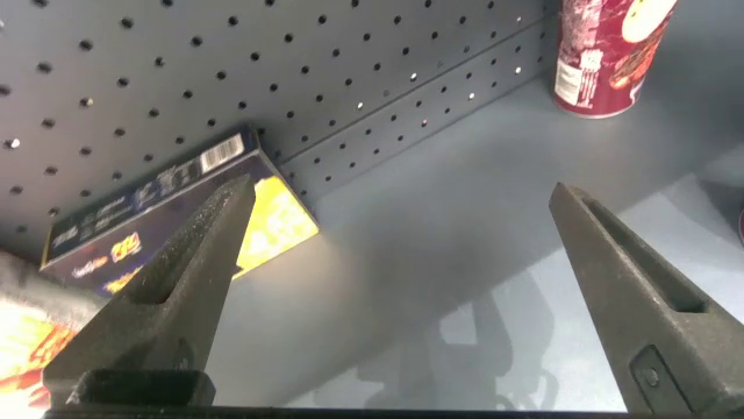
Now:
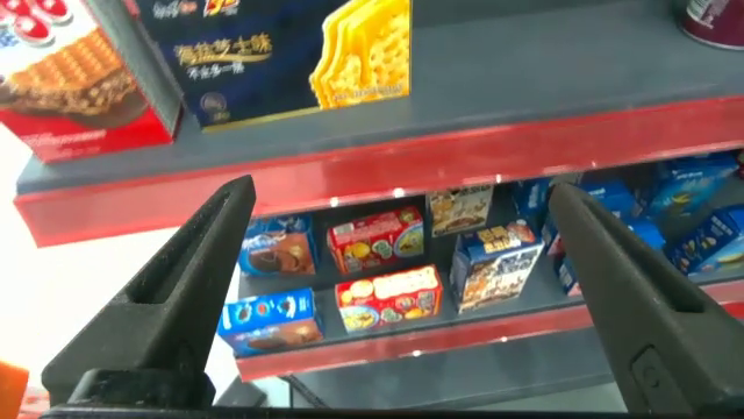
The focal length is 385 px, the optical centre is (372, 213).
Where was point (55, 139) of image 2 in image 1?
out of view
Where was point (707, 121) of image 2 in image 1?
out of view
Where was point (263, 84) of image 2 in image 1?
out of view
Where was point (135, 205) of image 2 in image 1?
out of view
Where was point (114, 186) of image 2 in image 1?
out of view
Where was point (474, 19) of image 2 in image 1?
[458, 297]
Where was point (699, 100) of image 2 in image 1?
out of view
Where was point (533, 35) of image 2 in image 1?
[547, 318]
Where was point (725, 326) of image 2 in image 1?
on the gripper
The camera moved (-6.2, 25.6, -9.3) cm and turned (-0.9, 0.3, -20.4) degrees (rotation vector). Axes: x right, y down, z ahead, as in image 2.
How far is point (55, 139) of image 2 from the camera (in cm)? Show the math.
Same point in image 1: out of view, so can't triangulate
Depth by eye: about 25.7 cm
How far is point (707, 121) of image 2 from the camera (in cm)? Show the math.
Same point in image 1: out of view, so can't triangulate
Depth by eye: about 28.8 cm
